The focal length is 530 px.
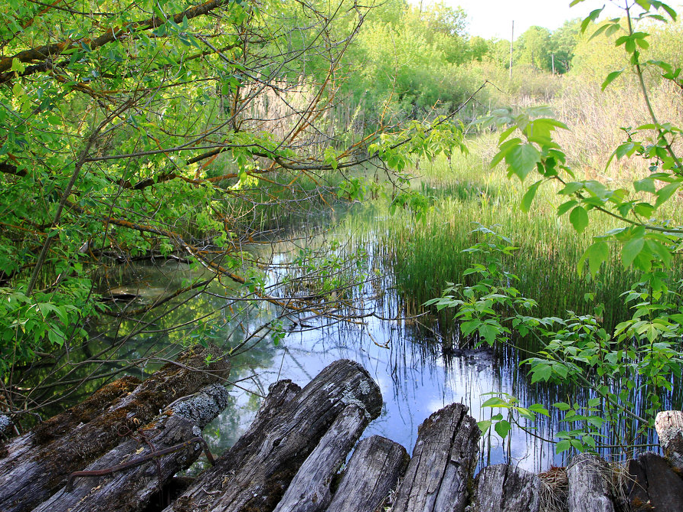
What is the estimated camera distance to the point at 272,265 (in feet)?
14.4

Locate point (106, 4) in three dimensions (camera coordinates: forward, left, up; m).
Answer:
(3.24, 1.39, 1.49)

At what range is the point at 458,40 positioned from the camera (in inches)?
1204

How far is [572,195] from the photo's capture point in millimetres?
1368

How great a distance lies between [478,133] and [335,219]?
7.79m

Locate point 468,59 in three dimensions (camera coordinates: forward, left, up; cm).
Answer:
(3099, -746, 1145)

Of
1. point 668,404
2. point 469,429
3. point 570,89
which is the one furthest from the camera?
point 570,89

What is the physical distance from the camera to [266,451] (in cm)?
223

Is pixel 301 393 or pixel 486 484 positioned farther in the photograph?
pixel 301 393

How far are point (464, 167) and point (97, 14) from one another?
974 centimetres

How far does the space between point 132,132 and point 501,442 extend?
3316 mm

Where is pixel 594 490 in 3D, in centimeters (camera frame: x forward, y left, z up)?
(183, -90, -83)

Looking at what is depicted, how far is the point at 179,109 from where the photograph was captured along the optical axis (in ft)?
11.6

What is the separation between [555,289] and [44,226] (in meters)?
3.85

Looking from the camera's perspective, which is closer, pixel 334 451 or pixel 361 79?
pixel 334 451

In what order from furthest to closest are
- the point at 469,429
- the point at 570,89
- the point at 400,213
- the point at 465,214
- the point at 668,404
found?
the point at 570,89 > the point at 400,213 > the point at 465,214 > the point at 668,404 > the point at 469,429

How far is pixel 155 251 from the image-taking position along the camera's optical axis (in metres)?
6.80

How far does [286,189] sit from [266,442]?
646cm

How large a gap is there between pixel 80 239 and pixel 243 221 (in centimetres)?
387

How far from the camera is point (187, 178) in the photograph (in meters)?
3.75

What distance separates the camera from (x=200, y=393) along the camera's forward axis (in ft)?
9.32

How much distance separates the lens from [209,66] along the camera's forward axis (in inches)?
118

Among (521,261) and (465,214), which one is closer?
(521,261)
